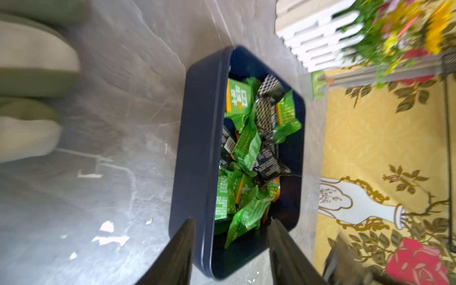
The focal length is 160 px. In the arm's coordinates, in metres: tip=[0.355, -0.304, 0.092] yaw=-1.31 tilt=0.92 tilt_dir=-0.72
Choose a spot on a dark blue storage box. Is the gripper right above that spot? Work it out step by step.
Dark blue storage box: pixel (217, 261)
Going straight down, the gripper lands at: (164, 194)
Offset right in the image: about 0.028 m
Offset up in the image: about -0.054 m
Image right, in the arm's axes = (cos(yaw), sin(yaw)) = (cos(-1.31), sin(-1.31)) = (0.258, -0.966)
Image up, in the arm's axes = (-sin(yaw), cos(yaw)) = (0.966, 0.258)
Move = offset right * image right + offset up * image up = 0.028 * (0.258, -0.966) + (-0.054) * (0.966, 0.258) = (-0.045, -0.041) m
Goal = tip + move = (0.355, -0.304) + (-0.045, -0.041) = (0.310, -0.345) m
Length of the move = sqrt((-0.045)^2 + (-0.041)^2) = 0.061 m
Lined up (within 0.02 m)? 0.061 >= 0.02, so no
